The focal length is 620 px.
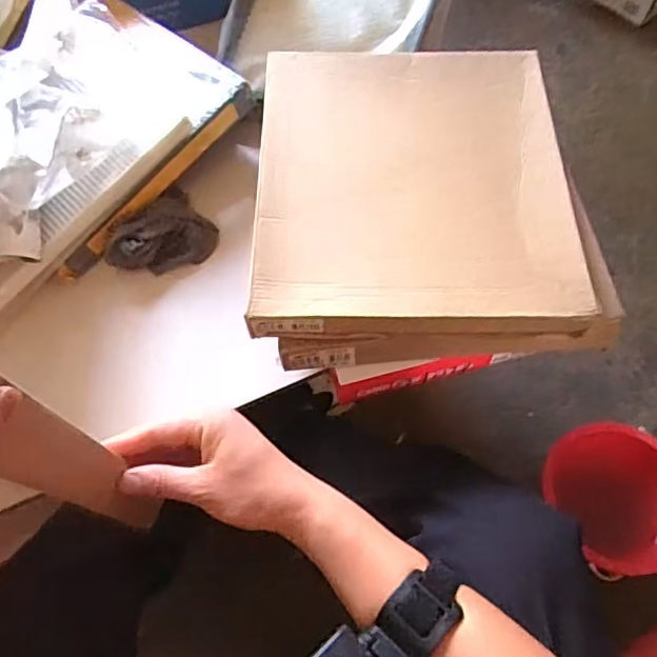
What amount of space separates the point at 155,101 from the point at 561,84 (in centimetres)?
100.4

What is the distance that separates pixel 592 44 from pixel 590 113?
20.8 cm

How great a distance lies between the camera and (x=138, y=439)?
1.334 feet

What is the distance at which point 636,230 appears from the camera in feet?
3.71

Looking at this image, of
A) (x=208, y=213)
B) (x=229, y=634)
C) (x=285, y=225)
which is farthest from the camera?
(x=229, y=634)

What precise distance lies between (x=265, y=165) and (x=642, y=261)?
84.3 cm

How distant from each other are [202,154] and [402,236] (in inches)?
10.03

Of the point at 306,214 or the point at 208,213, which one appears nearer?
the point at 306,214

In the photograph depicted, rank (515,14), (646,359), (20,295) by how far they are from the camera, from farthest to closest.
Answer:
1. (515,14)
2. (646,359)
3. (20,295)

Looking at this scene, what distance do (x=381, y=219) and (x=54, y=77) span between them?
1.136ft

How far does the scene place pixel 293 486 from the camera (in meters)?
0.39

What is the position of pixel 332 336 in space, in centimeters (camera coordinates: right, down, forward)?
(0.3, 0.6, 45.3)

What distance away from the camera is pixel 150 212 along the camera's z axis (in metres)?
0.58

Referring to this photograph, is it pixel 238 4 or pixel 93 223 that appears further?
pixel 238 4

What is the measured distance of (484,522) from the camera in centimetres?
39.8

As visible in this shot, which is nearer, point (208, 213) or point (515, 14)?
point (208, 213)

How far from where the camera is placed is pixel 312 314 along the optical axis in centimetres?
43.4

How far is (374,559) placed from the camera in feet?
1.19

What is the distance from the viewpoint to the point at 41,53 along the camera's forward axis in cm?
59.9

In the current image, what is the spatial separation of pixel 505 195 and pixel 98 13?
0.47 meters

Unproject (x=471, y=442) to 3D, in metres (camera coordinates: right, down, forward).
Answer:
(0.232, 0.186, 1.004)

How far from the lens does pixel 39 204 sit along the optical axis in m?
0.54

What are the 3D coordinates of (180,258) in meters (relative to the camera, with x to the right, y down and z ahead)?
(-0.141, -0.067, 0.589)
